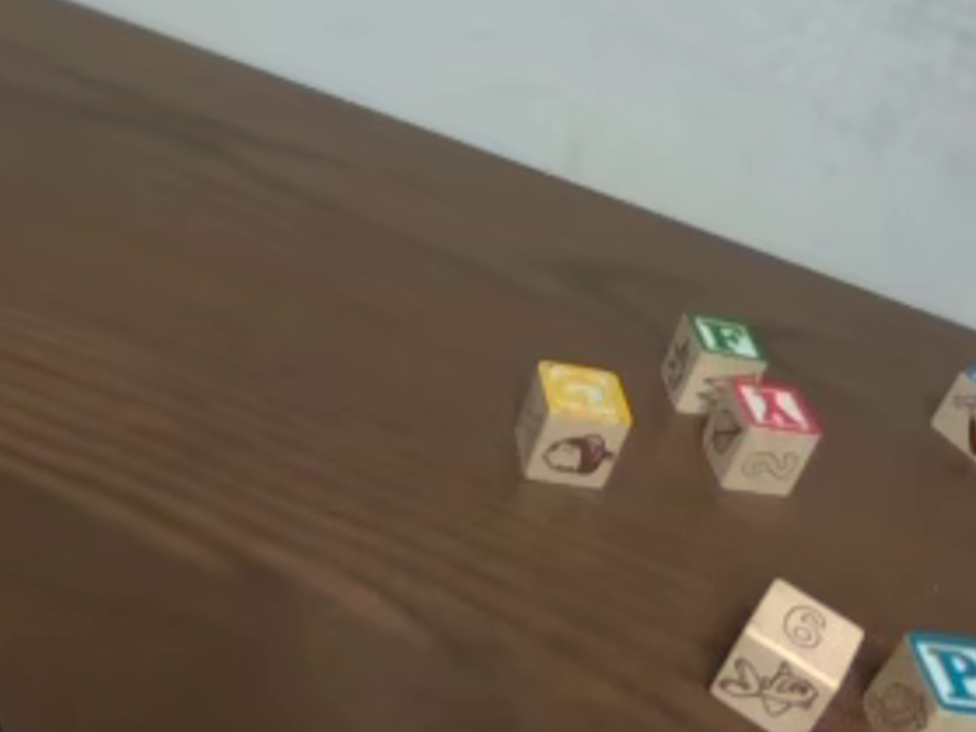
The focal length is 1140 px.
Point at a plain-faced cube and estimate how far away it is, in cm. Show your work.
Location: (799, 642)
Endpoints: (752, 719), (823, 606)
Apparent size = √((823 - 752)² + (719 - 606)²) = 133 px
True size ≈ 3.8 cm
Distance = focal length × true size / apparent size = 1140 × 3.8 / 133 = 32.6 cm
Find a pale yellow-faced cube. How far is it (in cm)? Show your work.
Location: (571, 425)
Endpoints: (564, 480), (583, 370)
Apparent size = √((583 - 564)² + (480 - 370)²) = 112 px
True size ≈ 3.9 cm
Distance = focal length × true size / apparent size = 1140 × 3.9 / 112 = 39.7 cm
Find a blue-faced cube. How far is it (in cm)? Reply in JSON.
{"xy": [939, 695], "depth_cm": 32.3}
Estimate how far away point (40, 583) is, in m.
0.29
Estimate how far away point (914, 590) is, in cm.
40.9
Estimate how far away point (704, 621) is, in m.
0.36
